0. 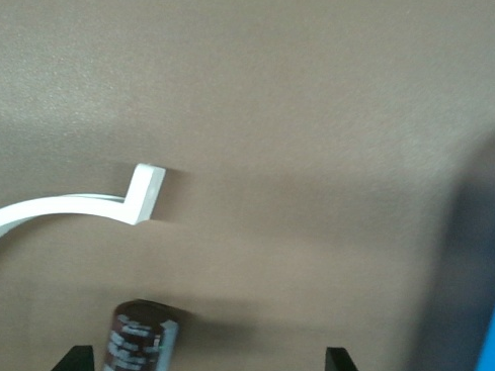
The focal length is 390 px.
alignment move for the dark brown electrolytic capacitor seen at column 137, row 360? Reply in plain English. 3.1 cm to the left and 0.2 cm up, then it's aligned.
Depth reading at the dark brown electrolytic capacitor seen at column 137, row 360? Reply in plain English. Approximately 16.7 cm.
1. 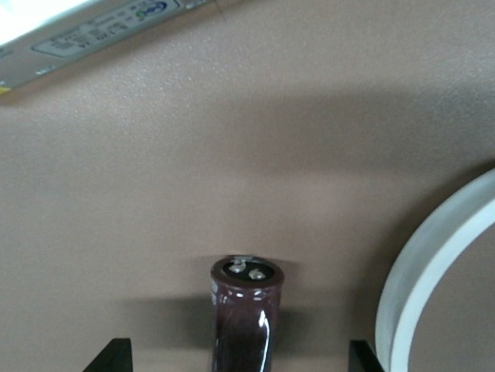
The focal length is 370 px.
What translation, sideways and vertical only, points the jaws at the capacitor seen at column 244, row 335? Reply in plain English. Go 0.3 cm to the right and 1.9 cm up.
